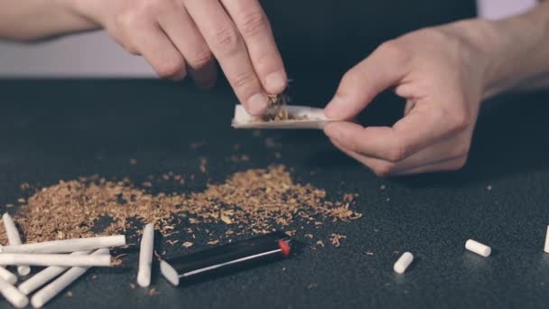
What's the z-distance of the black lighter near [227, 257] from the camera?
=> Roughly 51.2 cm from the viewpoint.
Measured from the camera, is the point at [372, 23] farther than the hand-rolled cigarette near [293, 123]? Answer yes or no.
=> yes
How far into the scene is the point at [488, 182], counting from the camera?
=> About 62.2 cm.
What's the range from the camera to the point at [170, 130]?
=> Maybe 73.3 cm.
Work out how far the point at [519, 56] is from the camera's viewpoint.
=> That's 68.8 cm.
